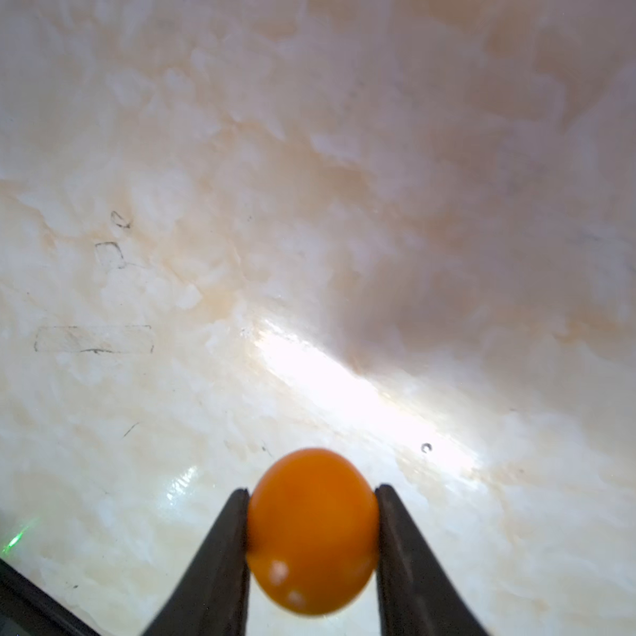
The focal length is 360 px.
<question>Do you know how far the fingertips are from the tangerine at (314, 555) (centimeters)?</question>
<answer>2.0</answer>
